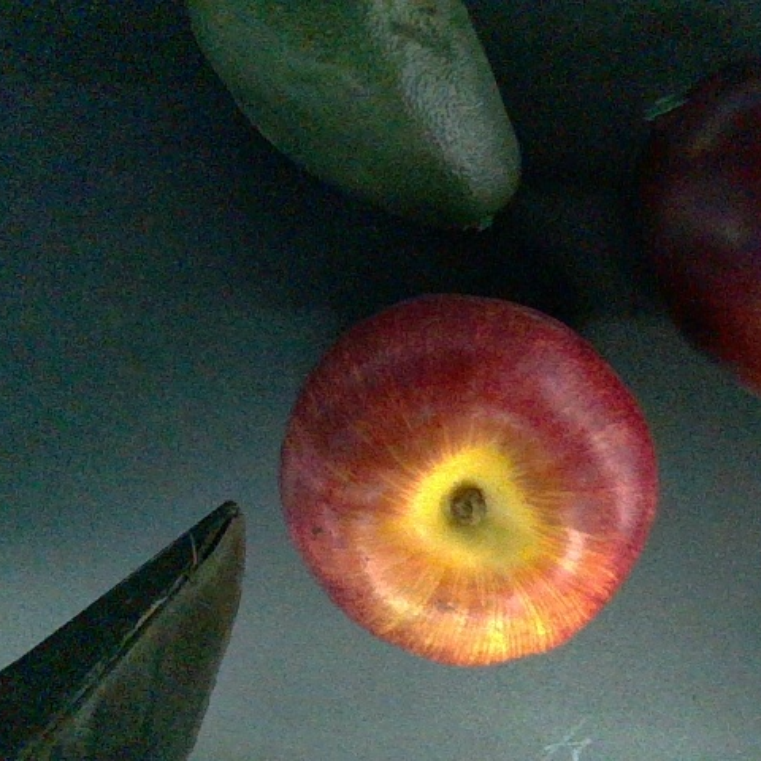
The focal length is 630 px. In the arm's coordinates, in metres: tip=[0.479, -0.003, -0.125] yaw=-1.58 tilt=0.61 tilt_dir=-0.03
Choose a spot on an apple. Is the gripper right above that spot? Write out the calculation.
Apple: pixel (468, 474)
Spot straight below the gripper: (492, 516)
Offset right in the image ≈ -0.004 m
Offset up in the image ≈ 0.008 m
Image right, in the arm's axes = (cos(yaw), sin(yaw)) = (cos(-1.58), sin(-1.58)) = (-0.009, -1.000)
Image up, in the arm's axes = (-sin(yaw), cos(yaw)) = (1.000, -0.009)
Move = offset right × image right + offset up × image up = -0.004 × (-0.009, -1.000) + 0.008 × (1.000, -0.009) = (0.008, 0.004) m
Target = tip + move = (0.479, -0.003) + (0.008, 0.004) = (0.487, 0.001) m
Distance to move = √(0.008² + 0.004²) = 0.009 m
Lined up (within 0.02 m)? 0.009 < 0.02, so yes
